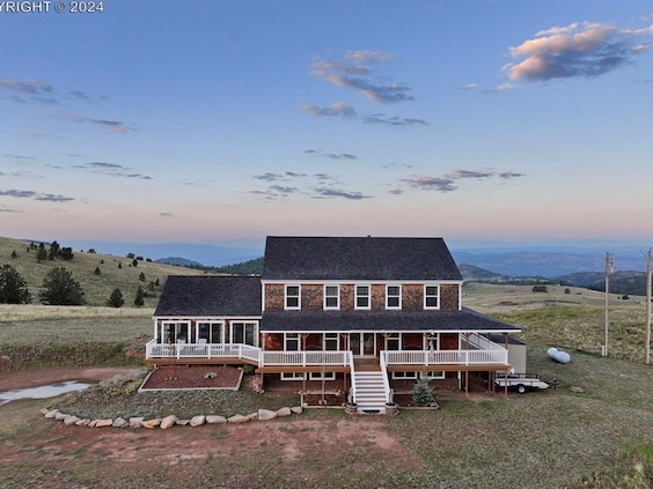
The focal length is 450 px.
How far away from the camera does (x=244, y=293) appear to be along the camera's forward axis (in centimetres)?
2816

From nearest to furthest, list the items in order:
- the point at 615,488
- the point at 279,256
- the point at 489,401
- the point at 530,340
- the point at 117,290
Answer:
the point at 615,488, the point at 489,401, the point at 279,256, the point at 530,340, the point at 117,290

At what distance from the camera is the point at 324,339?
24679 mm

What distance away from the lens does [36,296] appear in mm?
54831

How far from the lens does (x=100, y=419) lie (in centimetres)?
1898

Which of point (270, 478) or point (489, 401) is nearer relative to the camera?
point (270, 478)

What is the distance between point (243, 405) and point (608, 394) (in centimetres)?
1839

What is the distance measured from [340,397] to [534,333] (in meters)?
26.3

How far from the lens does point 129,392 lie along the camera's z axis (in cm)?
2194

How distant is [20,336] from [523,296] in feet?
243

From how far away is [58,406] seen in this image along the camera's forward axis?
2069 centimetres

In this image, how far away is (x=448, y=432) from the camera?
1750 cm

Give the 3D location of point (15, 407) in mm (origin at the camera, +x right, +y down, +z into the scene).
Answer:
(-15139, 7978, 21952)

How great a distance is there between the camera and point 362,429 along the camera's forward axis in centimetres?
1796

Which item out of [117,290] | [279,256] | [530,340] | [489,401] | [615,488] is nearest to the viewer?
[615,488]

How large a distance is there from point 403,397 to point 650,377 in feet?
52.7

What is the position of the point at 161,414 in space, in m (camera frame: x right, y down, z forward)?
(-7.13, 7.38, 19.39)

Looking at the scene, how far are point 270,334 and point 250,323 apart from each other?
2.40 m

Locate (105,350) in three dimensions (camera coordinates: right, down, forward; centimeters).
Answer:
(-1554, 755, 3173)

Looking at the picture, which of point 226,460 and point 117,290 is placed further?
point 117,290

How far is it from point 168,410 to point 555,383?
19.5 m

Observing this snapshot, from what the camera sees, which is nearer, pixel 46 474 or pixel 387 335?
pixel 46 474

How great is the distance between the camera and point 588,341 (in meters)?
36.8
